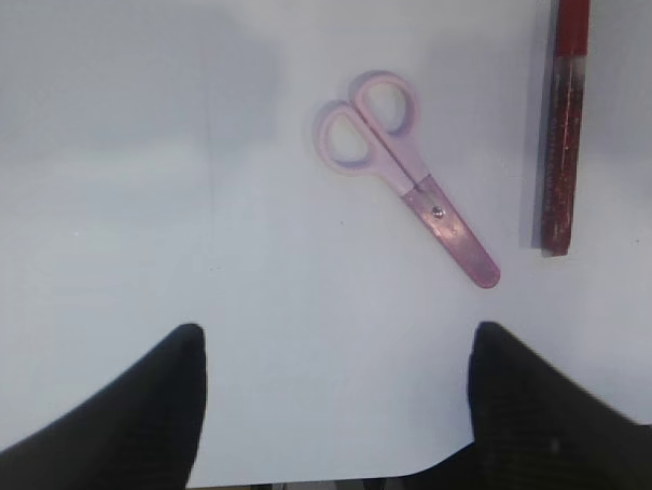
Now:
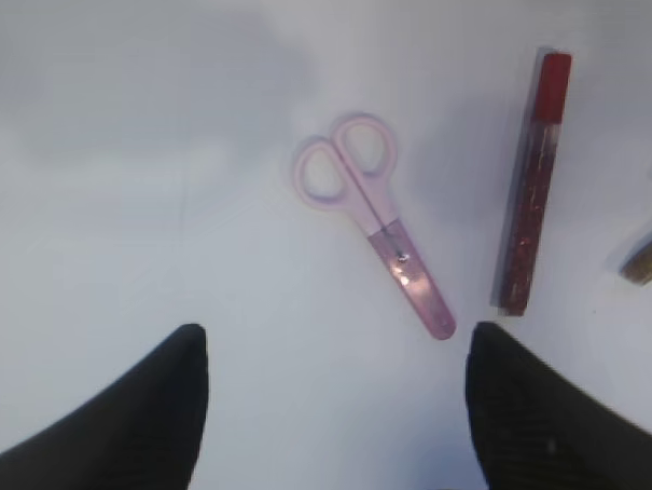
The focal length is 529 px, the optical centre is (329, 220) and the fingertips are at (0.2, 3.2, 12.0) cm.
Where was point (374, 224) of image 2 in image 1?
[406, 183]
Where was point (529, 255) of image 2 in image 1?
[568, 193]
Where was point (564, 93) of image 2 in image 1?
[586, 23]
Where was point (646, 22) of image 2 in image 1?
out of view
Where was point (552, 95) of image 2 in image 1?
[573, 28]
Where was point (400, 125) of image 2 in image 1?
[420, 79]
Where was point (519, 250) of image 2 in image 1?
[557, 190]
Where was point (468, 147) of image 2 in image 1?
[492, 92]
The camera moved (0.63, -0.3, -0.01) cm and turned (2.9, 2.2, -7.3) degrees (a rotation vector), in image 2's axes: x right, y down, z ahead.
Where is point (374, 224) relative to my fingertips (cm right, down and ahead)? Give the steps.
Match in image 1: (406, 183)
Lens distortion: small, but the shift is too small to rely on once the turn is undone
Depth ~ 26.2 cm
Right of the camera = (x - centre x) * depth / focal length = (374 - 329) * 26.2 / 529 = 2.2 cm
Down from the camera = (y - centre y) * depth / focal length = (224 - 220) * 26.2 / 529 = 0.2 cm
From the fingertips = (right, down, depth) - fingertips = (2.2, 0.2, 26.2) - (0.2, 3.2, 12.0) = (2.0, -3.0, 14.2) cm
Is that point where the fingertips would close? no
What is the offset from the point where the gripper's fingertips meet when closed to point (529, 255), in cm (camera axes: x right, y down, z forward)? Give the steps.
Match in image 1: (568, 193)
Lens distortion: small, but the shift is too small to rely on once the turn is undone
Depth ~ 26.7 cm
Right of the camera = (x - centre x) * depth / focal length = (529 - 329) * 26.7 / 529 = 10.1 cm
Down from the camera = (y - centre y) * depth / focal length = (255 - 220) * 26.7 / 529 = 1.8 cm
From the fingertips = (right, down, depth) - fingertips = (10.1, 1.8, 26.7) - (0.2, 3.2, 12.0) = (9.9, -1.4, 14.7) cm
Is that point where the fingertips would close? no
